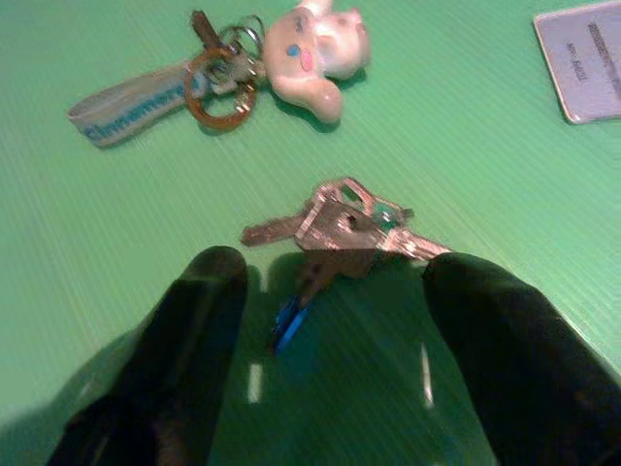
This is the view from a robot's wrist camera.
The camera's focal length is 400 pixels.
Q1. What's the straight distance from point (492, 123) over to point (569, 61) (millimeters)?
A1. approximately 39 millimeters

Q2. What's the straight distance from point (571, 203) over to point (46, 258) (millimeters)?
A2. approximately 196 millimeters

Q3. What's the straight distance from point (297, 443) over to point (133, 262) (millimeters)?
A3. approximately 87 millimeters

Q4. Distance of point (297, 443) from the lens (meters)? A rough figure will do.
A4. approximately 0.11 meters

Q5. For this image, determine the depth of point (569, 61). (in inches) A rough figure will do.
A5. approximately 6 inches

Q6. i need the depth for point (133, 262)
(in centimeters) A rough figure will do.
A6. approximately 15 centimeters

